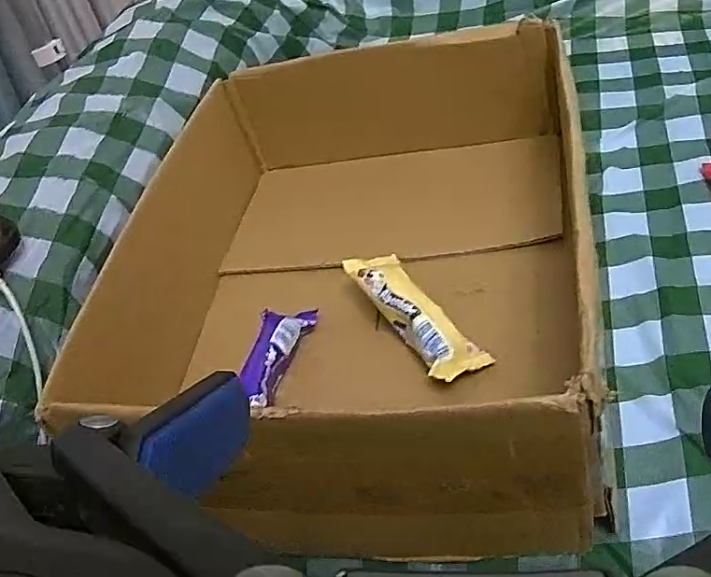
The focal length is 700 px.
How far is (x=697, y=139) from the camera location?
0.518 metres

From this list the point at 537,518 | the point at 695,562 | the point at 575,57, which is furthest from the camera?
the point at 575,57

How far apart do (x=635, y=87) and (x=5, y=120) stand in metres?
0.856

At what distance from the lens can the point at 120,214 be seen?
484mm

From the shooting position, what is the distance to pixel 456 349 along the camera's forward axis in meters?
0.389

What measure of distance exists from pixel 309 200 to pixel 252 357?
0.611 feet

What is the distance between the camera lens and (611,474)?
34.2cm

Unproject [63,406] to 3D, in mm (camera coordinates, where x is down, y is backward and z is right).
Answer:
(61, -330, -149)

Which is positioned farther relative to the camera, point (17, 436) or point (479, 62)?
point (479, 62)

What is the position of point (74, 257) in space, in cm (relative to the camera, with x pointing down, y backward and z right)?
(-1.7, -44.1, -18.9)

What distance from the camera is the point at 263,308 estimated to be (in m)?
0.496

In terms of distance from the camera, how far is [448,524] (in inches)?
12.83

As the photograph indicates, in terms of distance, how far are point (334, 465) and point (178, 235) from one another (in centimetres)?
24.5

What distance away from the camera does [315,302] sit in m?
0.484

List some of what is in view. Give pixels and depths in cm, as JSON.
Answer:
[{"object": "yellow snack bar", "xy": [413, 320], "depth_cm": 40.4}, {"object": "purple snack bar", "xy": [277, 353], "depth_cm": 43.2}, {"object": "open cardboard box", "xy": [572, 189], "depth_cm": 33.4}]

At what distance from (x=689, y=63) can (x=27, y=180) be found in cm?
59.2

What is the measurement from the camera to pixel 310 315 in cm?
46.6

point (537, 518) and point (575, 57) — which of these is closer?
point (537, 518)
